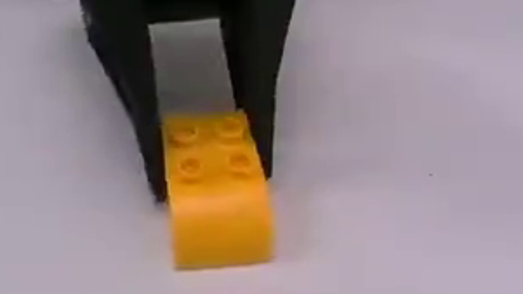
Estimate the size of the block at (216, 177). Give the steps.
Real size ≈ 5.2 cm
Edge pixels: (211, 115), (225, 265)
Size in pixels = √((225 − 211)² + (265 − 115)²) = 151 px
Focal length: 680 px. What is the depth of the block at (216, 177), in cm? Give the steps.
Distance = focal length × real size ÷ size in pixels = 680 × 5.2 ÷ 151 = 23.4 cm
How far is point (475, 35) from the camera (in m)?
0.31
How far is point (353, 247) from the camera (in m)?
0.23
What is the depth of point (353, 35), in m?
0.31
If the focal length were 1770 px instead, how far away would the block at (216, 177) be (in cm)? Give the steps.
Distance = focal length × real size ÷ size in pixels = 1770 × 5.2 ÷ 151 = 61.0 cm
